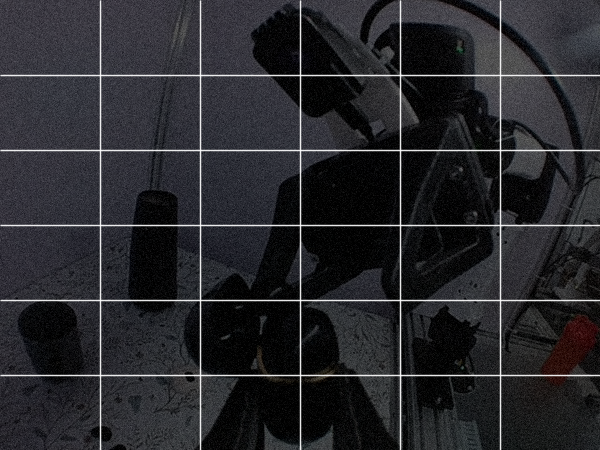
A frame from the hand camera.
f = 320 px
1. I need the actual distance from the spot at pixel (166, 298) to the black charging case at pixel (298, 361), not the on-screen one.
about 55.0 centimeters
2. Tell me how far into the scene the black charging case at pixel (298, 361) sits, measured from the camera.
about 7.3 centimeters
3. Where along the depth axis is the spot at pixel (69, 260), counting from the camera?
about 58.6 centimeters
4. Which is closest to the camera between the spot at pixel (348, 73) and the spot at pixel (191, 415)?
the spot at pixel (348, 73)
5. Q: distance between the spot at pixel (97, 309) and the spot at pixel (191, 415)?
about 27.7 centimeters
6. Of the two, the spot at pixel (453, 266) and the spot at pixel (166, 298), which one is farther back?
the spot at pixel (166, 298)
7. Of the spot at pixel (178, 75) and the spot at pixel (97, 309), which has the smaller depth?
the spot at pixel (97, 309)
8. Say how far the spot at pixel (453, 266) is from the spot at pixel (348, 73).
about 9.2 centimeters
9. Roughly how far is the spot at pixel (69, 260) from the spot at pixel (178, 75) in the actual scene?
about 52.6 centimeters
